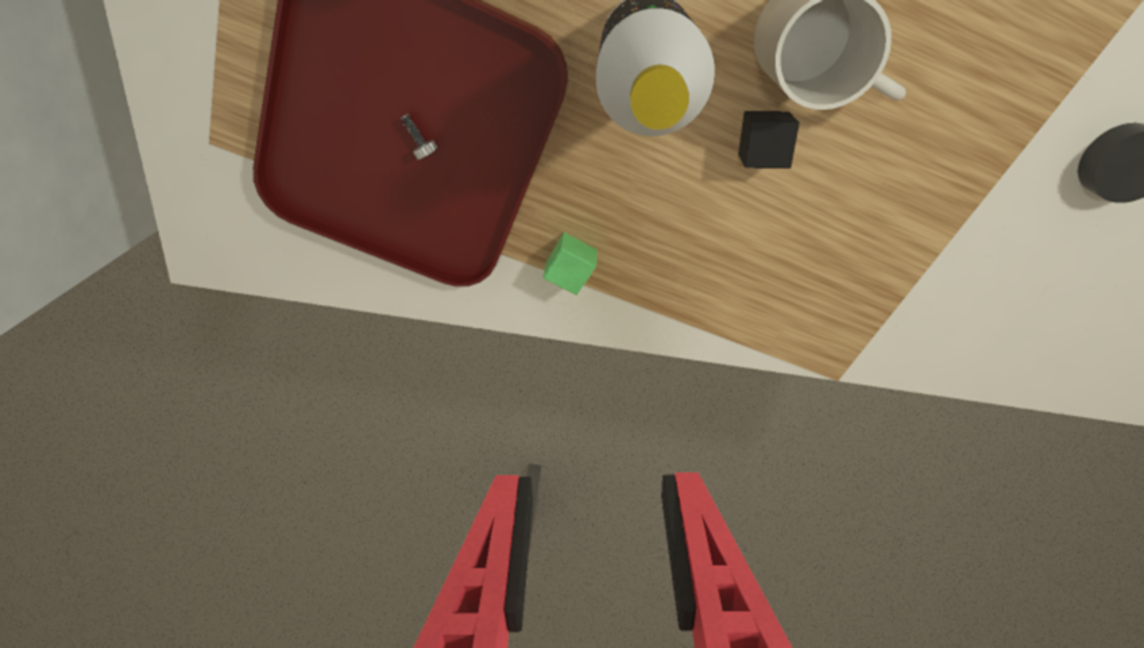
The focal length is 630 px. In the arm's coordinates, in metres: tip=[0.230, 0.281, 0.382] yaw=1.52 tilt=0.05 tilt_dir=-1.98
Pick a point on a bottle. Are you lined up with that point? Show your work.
Bottle: pixel (653, 54)
Going straight down, the gripper lands at: (612, 97)
Error right in the picture ≈ 0.022 m
Error up in the picture ≈ 0.025 m
Picture right, in the arm's axes = (cos(yaw), sin(yaw)) = (cos(1.52), sin(1.52)) = (0.051, 0.999)
Picture up, in the arm's axes = (-sin(yaw), cos(yaw)) = (-0.999, 0.051)
Move = error right * picture right + error up * picture up = 0.022 * (0.051, 0.999) + 0.025 * (-0.999, 0.051) = (-0.024, 0.023) m
Goal = tip + move = (0.230, 0.281) + (-0.024, 0.023) = (0.206, 0.304) m
Distance to move = sqrt((-0.024)^2 + 0.023^2) = 0.033 m
Lined up (within 0.02 m)? 0.033 >= 0.02, so no
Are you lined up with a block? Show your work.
Block: pixel (768, 139)
Going straight down, the gripper lands at: (612, 97)
Error right in the picture ≈ 0.117 m
Error up in the picture ≈ -0.057 m
Picture right, in the arm's axes = (cos(yaw), sin(yaw)) = (cos(1.52), sin(1.52)) = (0.051, 0.999)
Picture up, in the arm's axes = (-sin(yaw), cos(yaw)) = (-0.999, 0.051)
Move = error right * picture right + error up * picture up = 0.117 * (0.051, 0.999) + (-0.057) * (-0.999, 0.051) = (0.063, 0.114) m
Goal = tip + move = (0.230, 0.281) + (0.063, 0.114) = (0.293, 0.395) m
Distance to move = sqrt(0.063^2 + 0.114^2) = 0.130 m
Lined up (within 0.02 m)? 0.130 >= 0.02, so no
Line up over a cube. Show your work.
Cube: pixel (571, 263)
Going straight down, the gripper lands at: (612, 97)
Error right in the picture ≈ -0.036 m
Error up in the picture ≈ -0.162 m
Picture right, in the arm's axes = (cos(yaw), sin(yaw)) = (cos(1.52), sin(1.52)) = (0.051, 0.999)
Picture up, in the arm's axes = (-sin(yaw), cos(yaw)) = (-0.999, 0.051)
Move = error right * picture right + error up * picture up = -0.036 * (0.051, 0.999) + (-0.162) * (-0.999, 0.051) = (0.160, -0.044) m
Goal = tip + move = (0.230, 0.281) + (0.160, -0.044) = (0.390, 0.237) m
Distance to move = sqrt(0.160^2 + (-0.044)^2) = 0.166 m
Already lined up (within 0.02 m)? 0.166 >= 0.02, so no
